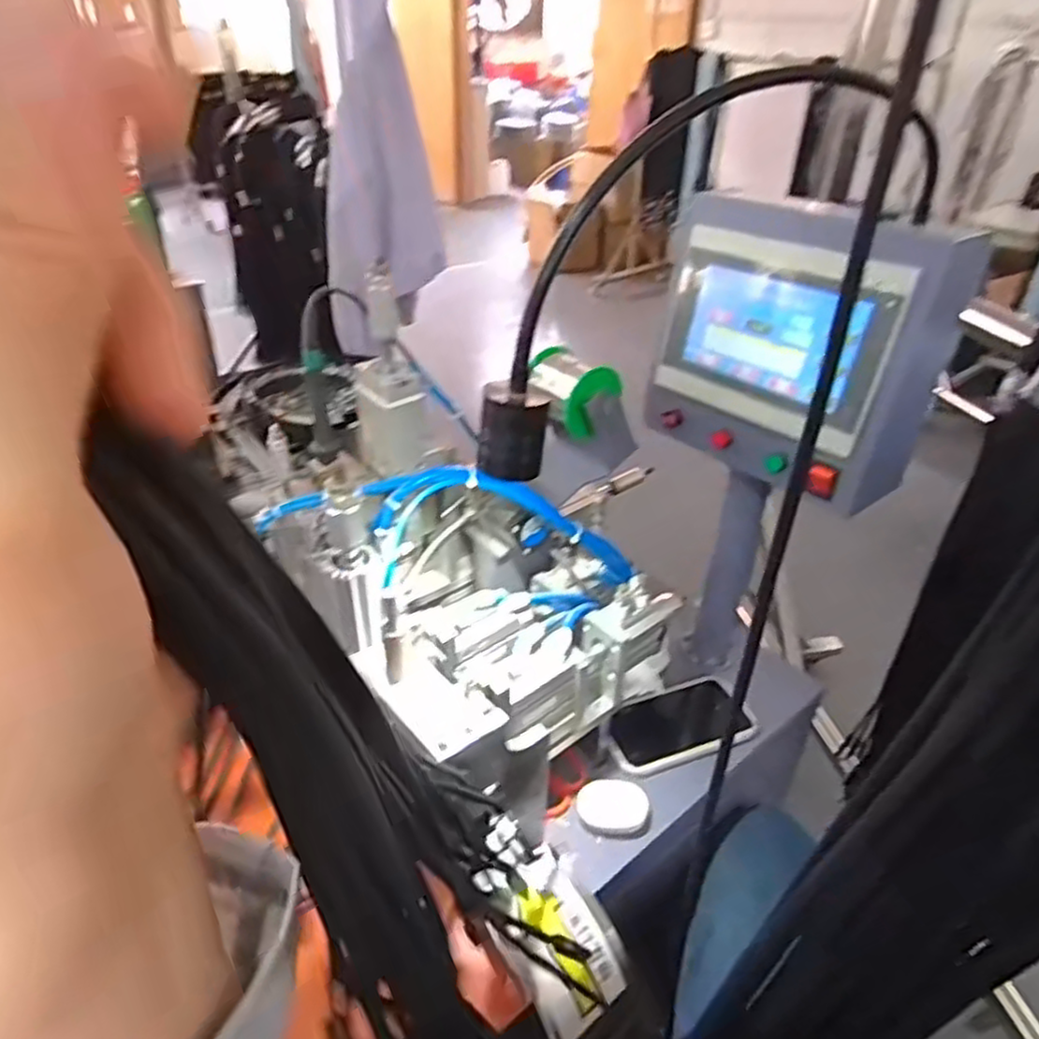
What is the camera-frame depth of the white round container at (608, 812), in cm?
64.1
